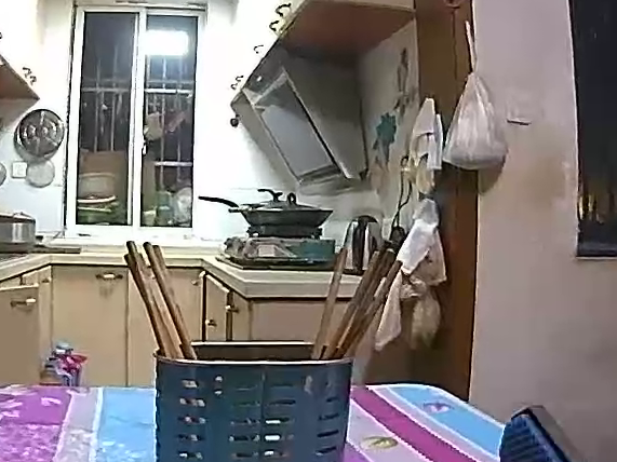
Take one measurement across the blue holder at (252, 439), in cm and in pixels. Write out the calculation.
True size ≈ 14.2 cm
Edge pixels: (155, 440), (345, 440)
Size in the image = 345 − 155 = 190 px
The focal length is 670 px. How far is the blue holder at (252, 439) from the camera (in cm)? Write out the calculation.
Distance from the camera = focal length × true size ÷ size in the image = 670 × 14.2 ÷ 190 = 50.1 cm
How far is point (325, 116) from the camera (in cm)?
258.1
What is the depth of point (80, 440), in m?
0.664
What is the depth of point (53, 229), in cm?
369.7
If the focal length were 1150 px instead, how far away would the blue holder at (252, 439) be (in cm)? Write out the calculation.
Distance from the camera = focal length × true size ÷ size in the image = 1150 × 14.2 ÷ 190 = 85.9 cm
